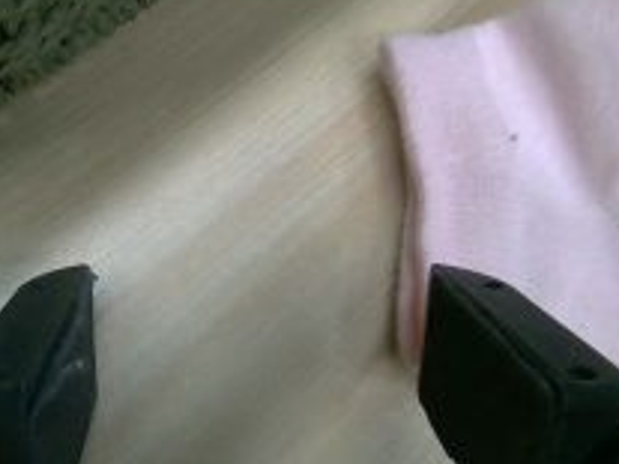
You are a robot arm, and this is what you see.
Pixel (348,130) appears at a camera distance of 13.7 cm.
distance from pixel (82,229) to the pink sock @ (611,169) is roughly 9.7 cm
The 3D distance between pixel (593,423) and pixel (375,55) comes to 9.3 cm.
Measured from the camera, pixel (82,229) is 11.2 cm away.
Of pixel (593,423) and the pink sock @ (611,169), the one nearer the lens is pixel (593,423).
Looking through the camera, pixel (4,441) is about 6.1 cm away.
